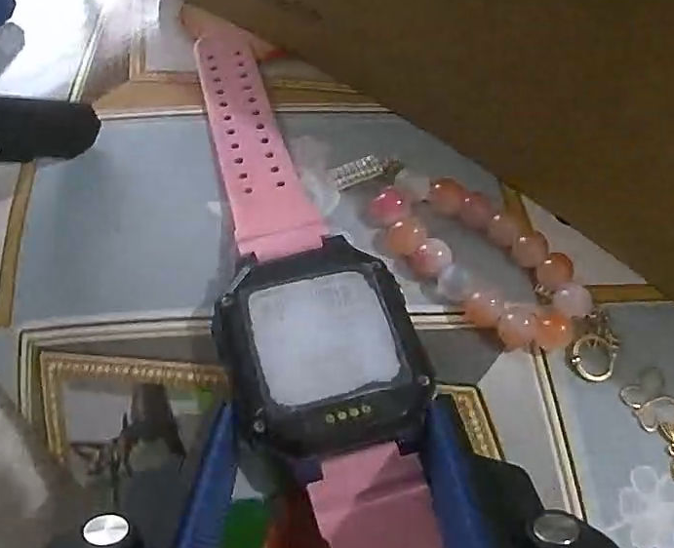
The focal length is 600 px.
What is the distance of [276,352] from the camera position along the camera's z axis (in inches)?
4.95

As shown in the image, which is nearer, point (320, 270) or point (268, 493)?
point (268, 493)

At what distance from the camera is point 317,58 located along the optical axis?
189 mm

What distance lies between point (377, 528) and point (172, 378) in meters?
0.057

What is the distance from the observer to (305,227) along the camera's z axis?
0.505 ft

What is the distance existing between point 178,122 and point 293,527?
125mm

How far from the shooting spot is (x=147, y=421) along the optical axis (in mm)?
128

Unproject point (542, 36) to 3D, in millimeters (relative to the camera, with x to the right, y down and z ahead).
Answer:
(47, -54, 125)

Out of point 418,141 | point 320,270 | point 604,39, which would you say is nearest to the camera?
point 604,39

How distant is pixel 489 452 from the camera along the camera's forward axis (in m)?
0.130

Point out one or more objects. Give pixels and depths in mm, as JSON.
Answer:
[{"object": "cardboard box", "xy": [577, 19], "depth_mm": 116}, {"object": "pink-strapped watch", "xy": [324, 351], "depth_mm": 126}]

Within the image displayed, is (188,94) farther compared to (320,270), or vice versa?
(188,94)

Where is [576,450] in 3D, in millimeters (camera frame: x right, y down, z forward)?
(57, 42, 131)

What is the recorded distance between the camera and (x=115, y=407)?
12.9 cm

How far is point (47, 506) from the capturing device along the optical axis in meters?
0.118

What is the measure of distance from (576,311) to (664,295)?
0.107 feet

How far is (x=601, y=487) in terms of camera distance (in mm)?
126

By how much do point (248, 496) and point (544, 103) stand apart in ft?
0.375
